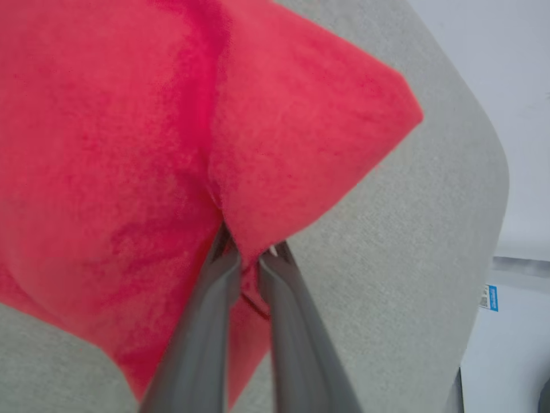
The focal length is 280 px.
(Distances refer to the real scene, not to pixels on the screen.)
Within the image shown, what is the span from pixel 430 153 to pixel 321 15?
153 millimetres

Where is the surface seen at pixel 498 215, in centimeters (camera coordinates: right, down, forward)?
(25.7, 1.1, 34.4)

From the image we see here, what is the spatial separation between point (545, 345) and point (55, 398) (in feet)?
3.168

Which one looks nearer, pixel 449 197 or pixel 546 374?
pixel 449 197

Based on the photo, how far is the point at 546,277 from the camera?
77.0 centimetres

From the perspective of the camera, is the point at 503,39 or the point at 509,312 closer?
the point at 503,39

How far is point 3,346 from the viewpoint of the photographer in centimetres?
11.4

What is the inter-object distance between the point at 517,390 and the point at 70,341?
92.4 centimetres

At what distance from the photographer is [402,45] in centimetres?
25.8

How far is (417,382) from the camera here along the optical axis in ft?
0.828

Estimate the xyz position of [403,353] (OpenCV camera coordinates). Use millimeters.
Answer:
(106, 122, 242)

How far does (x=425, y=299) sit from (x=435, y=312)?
0.021 m

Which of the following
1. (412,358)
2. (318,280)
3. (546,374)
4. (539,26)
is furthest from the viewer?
(546,374)

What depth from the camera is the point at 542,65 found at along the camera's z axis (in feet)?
1.348

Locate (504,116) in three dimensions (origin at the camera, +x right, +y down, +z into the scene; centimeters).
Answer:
(39.0, -15.4, 50.2)

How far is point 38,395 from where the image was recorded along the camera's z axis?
0.121 m

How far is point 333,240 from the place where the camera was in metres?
0.202

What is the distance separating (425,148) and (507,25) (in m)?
0.295

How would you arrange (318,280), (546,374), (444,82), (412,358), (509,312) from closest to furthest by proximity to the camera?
(318,280) → (412,358) → (444,82) → (546,374) → (509,312)

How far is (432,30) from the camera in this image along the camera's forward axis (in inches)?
17.29

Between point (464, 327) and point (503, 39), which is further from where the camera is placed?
point (503, 39)

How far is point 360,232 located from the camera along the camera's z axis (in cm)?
21.6

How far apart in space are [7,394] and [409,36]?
1.258 feet
